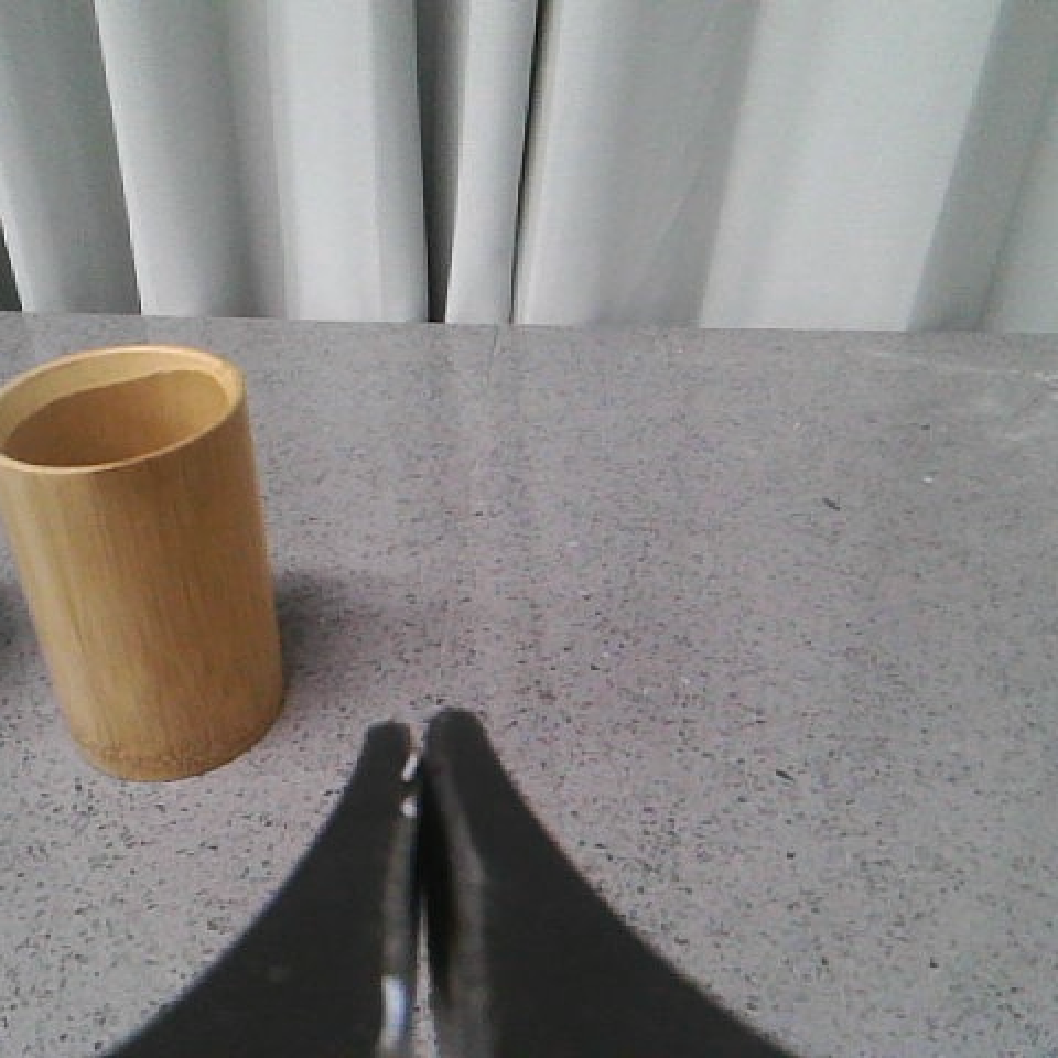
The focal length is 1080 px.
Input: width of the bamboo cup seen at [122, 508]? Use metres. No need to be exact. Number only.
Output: 0.08
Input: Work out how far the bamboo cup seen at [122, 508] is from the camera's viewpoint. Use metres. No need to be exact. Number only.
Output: 0.31
